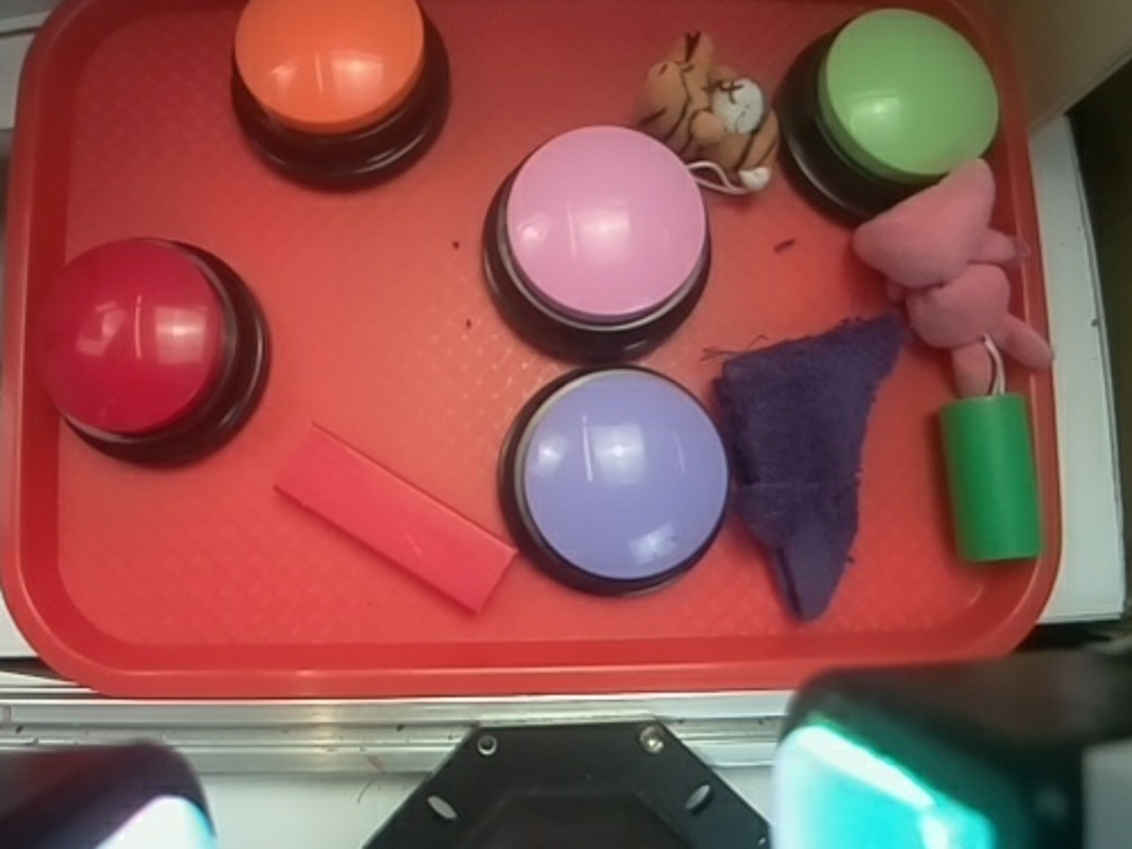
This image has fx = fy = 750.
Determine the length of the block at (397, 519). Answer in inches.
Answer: ~3.5 in
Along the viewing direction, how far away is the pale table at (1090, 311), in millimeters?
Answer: ~291 mm
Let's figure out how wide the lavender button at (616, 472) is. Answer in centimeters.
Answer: ~7.6 cm
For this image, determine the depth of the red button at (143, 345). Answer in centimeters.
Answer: ~25.5 cm
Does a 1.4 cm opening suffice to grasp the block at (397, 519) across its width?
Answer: no
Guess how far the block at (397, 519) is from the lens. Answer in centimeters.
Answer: ~27.5 cm
